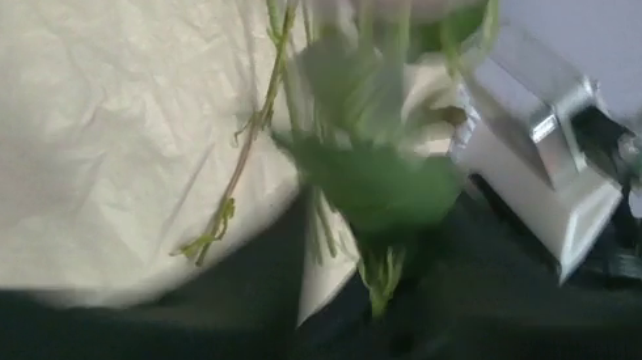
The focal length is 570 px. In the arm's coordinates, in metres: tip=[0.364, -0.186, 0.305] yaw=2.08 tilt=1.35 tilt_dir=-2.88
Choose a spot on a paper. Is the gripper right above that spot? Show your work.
Paper: at (49, 45)
Going straight down, the gripper lands at: (21, 266)
Offset right in the picture ≈ -0.015 m, ignoring height (the point only appears right of the landing spot because of the viewpoint)
Offset up in the picture ≈ 0.142 m
Picture right, in the arm's axes = (cos(yaw), sin(yaw)) = (cos(2.08), sin(2.08)) = (-0.487, 0.873)
Picture up, in the arm's axes = (-sin(yaw), cos(yaw)) = (-0.873, -0.487)
Move = offset right × picture right + offset up × picture up = -0.015 × (-0.487, 0.873) + 0.142 × (-0.873, -0.487) = (-0.117, -0.082) m
Goal = tip + move = (0.364, -0.186) + (-0.117, -0.082) = (0.247, -0.268) m
Length of the move = √((-0.117)² + (-0.082)²) = 0.143 m
Lined up (within 0.02 m)? 0.143 ≥ 0.02, so no
